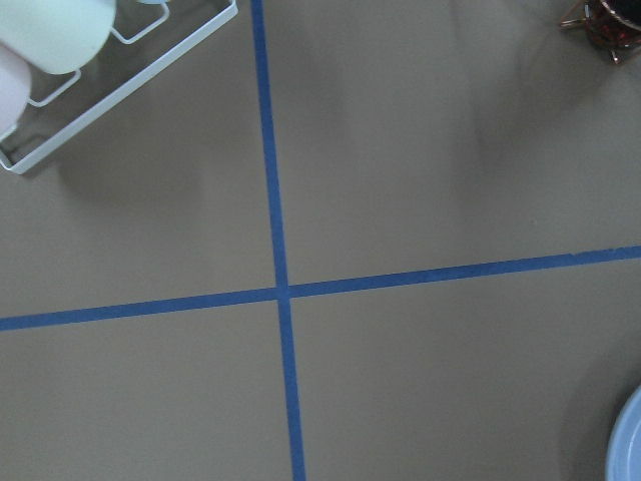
Of the pair pixel (12,102) and pixel (367,239), the one farther out is pixel (367,239).
Pixel (171,188) and pixel (367,239) sit about 163 mm from each other.
Measured in 3D, the distance from pixel (594,290) to pixel (393,358) is 170 mm.
Going straight from pixel (479,430) to pixel (12,102) covers 394 mm.
Measured from the camera, pixel (393,358) is 368 mm away.
Relative to the camera, pixel (594,290) sits at a depth of 371 mm.
